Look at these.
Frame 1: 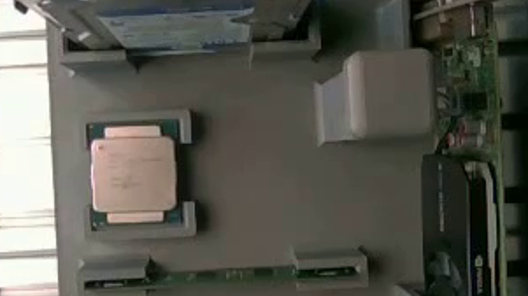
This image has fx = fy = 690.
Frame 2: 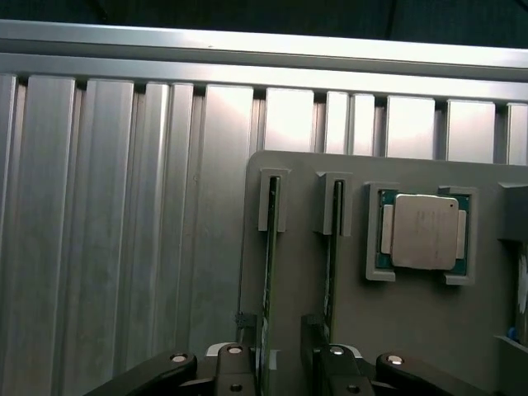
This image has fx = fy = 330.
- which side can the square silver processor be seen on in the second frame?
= right
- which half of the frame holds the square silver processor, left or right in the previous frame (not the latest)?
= left
